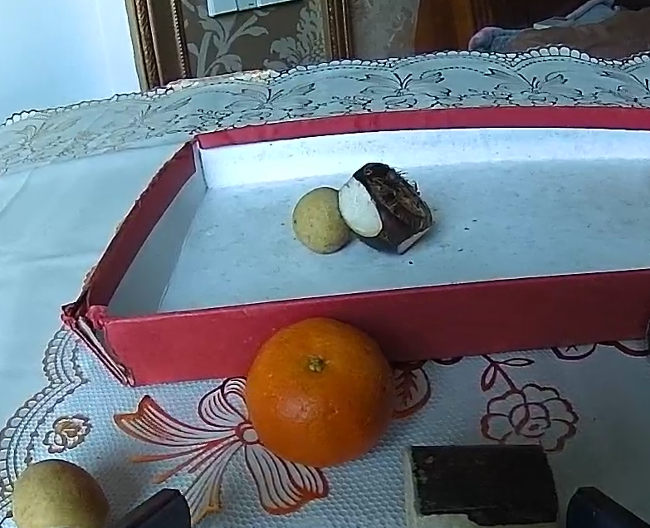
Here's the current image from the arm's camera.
- the point at <100, 180> observed depth: 41 cm.
- camera-to-point at <243, 316> distance: 19 cm.
- the point at <533, 51> distance from viewpoint: 61 cm.
- sensor-to-point at <477, 122> distance: 36 cm.
